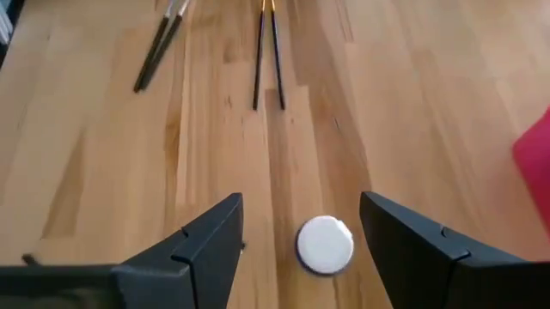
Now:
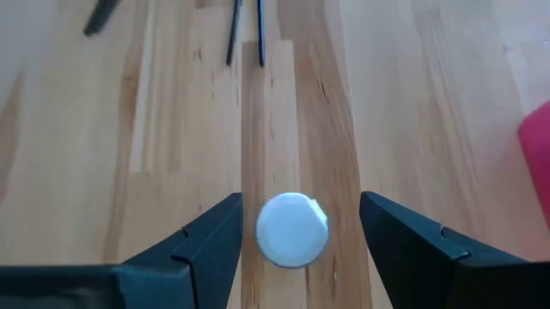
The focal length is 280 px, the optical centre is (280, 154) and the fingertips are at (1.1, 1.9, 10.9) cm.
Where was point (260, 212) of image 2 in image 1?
[300, 232]
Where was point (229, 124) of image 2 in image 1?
[258, 159]
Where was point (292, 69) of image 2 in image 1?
[309, 110]
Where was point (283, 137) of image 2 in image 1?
[305, 168]
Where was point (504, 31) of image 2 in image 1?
[491, 64]
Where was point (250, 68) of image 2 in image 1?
[273, 111]
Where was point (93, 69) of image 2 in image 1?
[141, 120]
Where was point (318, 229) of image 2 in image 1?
[345, 244]
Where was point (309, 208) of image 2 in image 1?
[337, 227]
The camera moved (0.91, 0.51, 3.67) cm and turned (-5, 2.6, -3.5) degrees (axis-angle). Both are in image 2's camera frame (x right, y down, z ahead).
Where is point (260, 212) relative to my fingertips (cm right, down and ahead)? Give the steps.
Match in image 1: (300, 232)
Lens distortion: small
With the camera's turn undone = (300, 232) rotated by (5, -2.6, 3.5) degrees = (283, 207)
Shift in x = 283 - 260 = 23 px
Pixels from centre = 283 - 280 = 3 px
Depth = (focal length · move right - pixels from centre · move ahead) / shift = (280 · 0.91 - 3 · 3.67) / 23 = (254.8 - 11.01) / 23 = 243.79 / 23 = 10.6 cm
Right of the camera = (x - centre x) · depth / focal length = (260 - 280) · 10.6 / 280 = -0.8 cm
Down from the camera = (y - centre y) · depth / focal length = (212 - 154) · 10.6 / 280 = 2.2 cm
From the fingertips = (right, down, depth) - fingertips = (-0.8, 2.2, 10.6) - (1.1, 1.9, 10.9) = (-1.9, 0.3, -0.3) cm
Would the fingertips close on that exact spot? yes
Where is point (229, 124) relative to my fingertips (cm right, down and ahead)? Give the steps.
Match in image 1: (258, 159)
Lens distortion: small
With the camera's turn undone = (258, 159) rotated by (5, -2.6, 3.5) degrees = (246, 133)
Shift in x = 246 - 229 = 17 px
Pixels from centre = 246 - 280 = -34 px
Depth = (focal length · move right - pixels from centre · move ahead) / shift = (280 · 0.91 - (-34) · 3.67) / 17 = (254.8 - (-124.78)) / 17 = 379.58 / 17 = 22.3 cm
Right of the camera = (x - centre x) · depth / focal length = (229 - 280) · 22.3 / 280 = -4.1 cm
Down from the camera = (y - centre y) · depth / focal length = (124 - 154) · 22.3 / 280 = -2.4 cm
From the fingertips = (right, down, depth) - fingertips = (-4.1, -2.4, 22.3) - (1.1, 1.9, 10.9) = (-5.2, -4.3, 11.4) cm
Would the fingertips close on that exact spot? no
